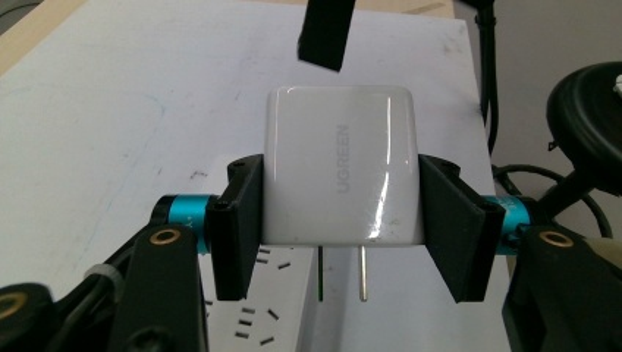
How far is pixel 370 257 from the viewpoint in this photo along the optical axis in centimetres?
22.5

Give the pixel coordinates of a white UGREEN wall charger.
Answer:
[341, 166]

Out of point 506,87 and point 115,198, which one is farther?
point 506,87

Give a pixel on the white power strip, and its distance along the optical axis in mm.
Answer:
[267, 311], 179 mm

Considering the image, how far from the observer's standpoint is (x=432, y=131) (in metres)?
0.289

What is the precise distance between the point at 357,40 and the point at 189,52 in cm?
19.1

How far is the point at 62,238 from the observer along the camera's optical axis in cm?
23.6

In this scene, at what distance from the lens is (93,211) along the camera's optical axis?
0.814 feet

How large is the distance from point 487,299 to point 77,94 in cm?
40.9

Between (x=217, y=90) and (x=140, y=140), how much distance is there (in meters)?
0.089

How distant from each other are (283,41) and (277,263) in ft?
0.888

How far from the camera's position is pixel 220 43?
36.8cm

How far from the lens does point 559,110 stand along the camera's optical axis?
493 mm

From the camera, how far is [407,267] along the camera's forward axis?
0.723 feet

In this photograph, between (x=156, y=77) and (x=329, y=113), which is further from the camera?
(x=156, y=77)

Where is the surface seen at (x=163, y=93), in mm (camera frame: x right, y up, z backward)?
(-150, 84, -322)

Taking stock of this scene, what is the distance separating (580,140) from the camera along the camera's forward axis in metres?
0.448

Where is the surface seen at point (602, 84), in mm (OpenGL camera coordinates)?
(436, 138, -475)

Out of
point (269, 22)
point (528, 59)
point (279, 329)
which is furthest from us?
point (528, 59)
